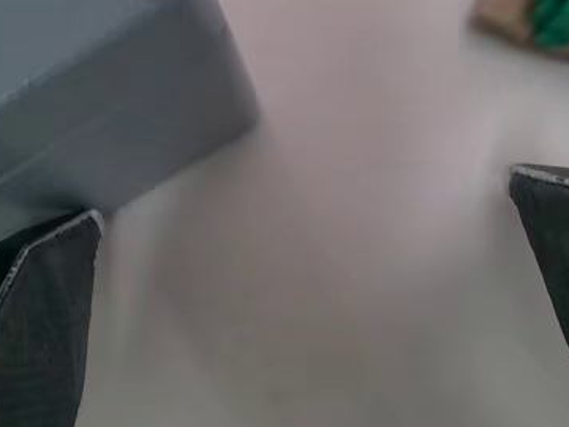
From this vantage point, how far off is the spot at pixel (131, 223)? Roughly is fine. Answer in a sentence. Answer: The spot at pixel (131, 223) lies at roughly 5 inches from the camera.
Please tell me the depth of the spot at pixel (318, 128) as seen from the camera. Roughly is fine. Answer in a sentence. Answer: The picture puts the spot at pixel (318, 128) at a depth of 5 inches.
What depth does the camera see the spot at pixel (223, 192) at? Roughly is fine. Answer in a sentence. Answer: The estimated depth of the spot at pixel (223, 192) from the camera is 5 inches.
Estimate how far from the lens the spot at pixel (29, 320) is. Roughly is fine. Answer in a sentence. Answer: From the lens, the spot at pixel (29, 320) is about 3 inches away.
